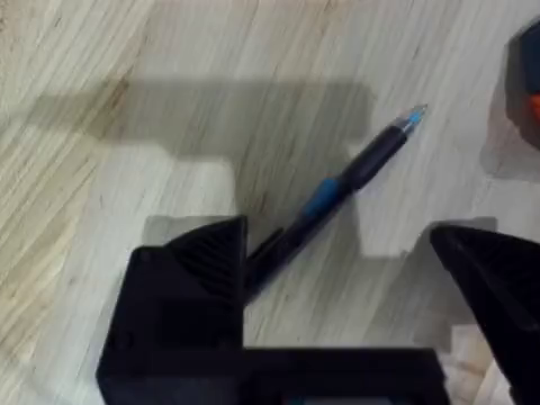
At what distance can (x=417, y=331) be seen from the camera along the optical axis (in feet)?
0.723

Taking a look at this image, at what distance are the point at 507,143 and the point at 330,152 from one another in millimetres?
92

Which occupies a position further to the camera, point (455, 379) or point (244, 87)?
point (455, 379)

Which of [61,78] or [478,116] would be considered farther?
[478,116]

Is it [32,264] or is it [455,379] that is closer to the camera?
[32,264]

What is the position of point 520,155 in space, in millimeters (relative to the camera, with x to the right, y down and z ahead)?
(128, -24, 218)

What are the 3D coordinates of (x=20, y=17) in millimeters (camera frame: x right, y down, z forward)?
(-117, -87, 188)

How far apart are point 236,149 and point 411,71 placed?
9.5cm

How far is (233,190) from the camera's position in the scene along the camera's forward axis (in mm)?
204

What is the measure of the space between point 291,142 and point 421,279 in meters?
0.098

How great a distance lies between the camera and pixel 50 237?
0.198 meters

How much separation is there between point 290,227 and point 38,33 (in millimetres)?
152

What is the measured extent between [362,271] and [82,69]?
0.561 ft

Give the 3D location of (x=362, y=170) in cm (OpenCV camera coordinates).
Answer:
(4.5, -1.6, 20.3)

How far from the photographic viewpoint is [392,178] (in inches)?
8.34

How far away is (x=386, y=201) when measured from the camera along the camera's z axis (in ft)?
0.697

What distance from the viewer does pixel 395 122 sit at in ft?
0.686

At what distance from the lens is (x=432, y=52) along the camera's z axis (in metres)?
0.208

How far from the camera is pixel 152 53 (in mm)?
195

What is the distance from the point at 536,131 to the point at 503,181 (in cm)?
3.0

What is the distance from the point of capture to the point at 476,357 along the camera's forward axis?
8.85 inches
